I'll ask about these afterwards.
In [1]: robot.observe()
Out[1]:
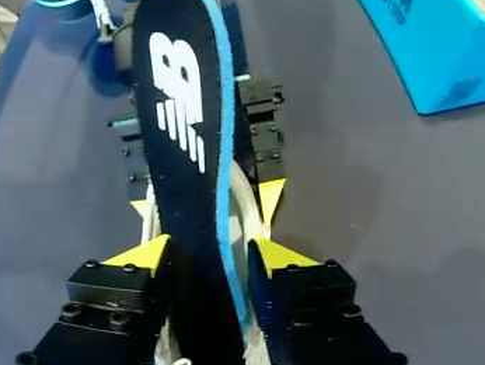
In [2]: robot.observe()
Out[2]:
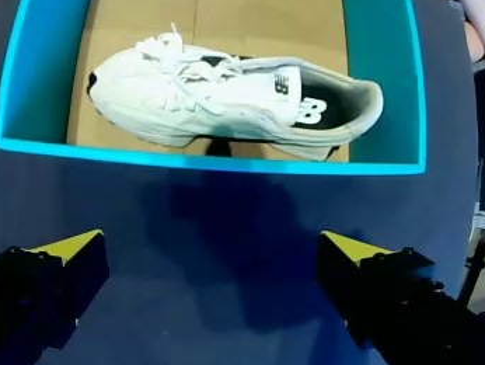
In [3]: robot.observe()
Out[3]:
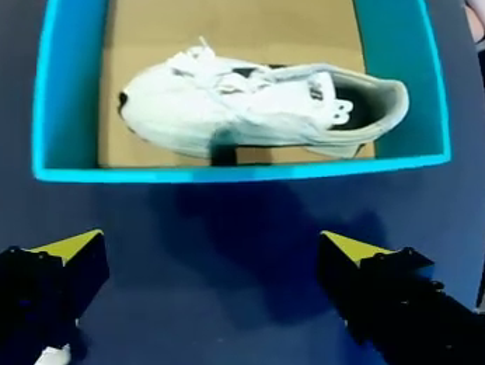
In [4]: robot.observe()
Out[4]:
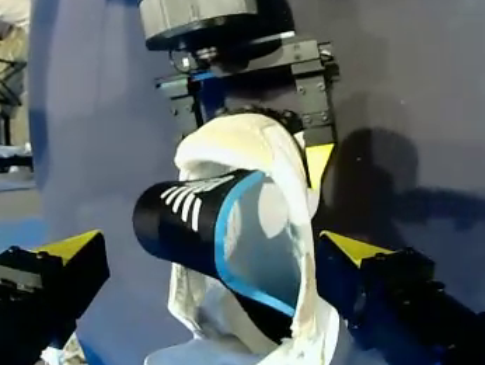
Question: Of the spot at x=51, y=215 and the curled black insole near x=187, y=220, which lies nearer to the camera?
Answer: the curled black insole near x=187, y=220

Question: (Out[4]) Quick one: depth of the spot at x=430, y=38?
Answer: 19.0 centimetres

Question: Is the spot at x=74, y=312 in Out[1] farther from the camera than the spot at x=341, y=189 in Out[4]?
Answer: no

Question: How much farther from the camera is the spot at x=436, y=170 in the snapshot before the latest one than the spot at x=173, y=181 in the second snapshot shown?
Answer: 6.6 centimetres

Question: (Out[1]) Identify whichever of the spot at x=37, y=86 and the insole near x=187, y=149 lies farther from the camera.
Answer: the spot at x=37, y=86

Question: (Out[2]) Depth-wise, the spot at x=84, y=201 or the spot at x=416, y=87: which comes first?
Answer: the spot at x=416, y=87

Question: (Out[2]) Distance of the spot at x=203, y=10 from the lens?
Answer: 32.1 centimetres

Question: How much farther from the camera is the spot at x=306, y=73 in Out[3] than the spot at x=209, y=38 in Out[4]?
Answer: 11.1 centimetres

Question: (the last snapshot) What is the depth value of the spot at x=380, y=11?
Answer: 20.3 centimetres

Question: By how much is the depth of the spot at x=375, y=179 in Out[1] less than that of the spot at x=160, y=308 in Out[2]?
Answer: 8.7 centimetres

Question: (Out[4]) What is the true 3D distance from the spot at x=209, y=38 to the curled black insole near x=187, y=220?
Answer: 9.2 centimetres

